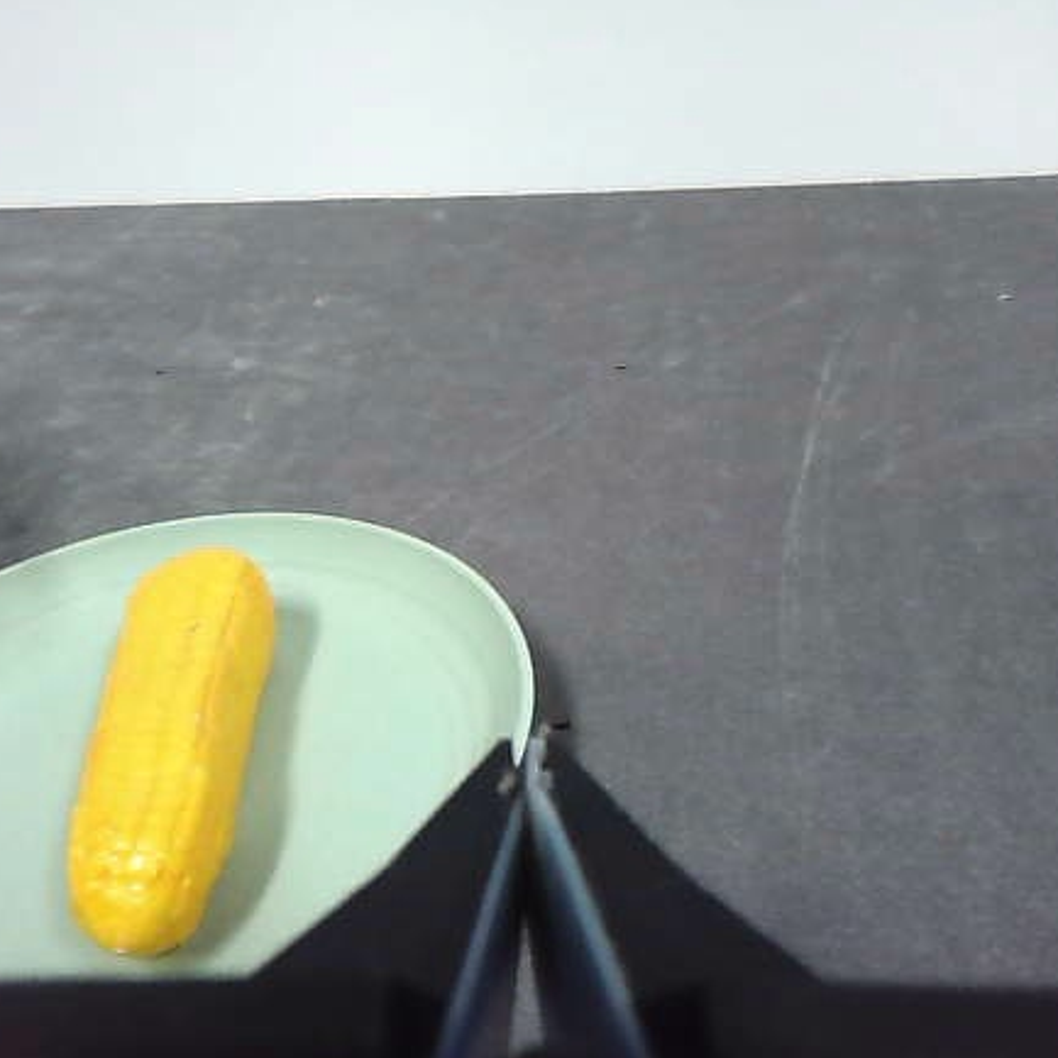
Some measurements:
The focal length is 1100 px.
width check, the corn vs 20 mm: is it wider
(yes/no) yes
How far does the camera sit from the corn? 242 mm from the camera.
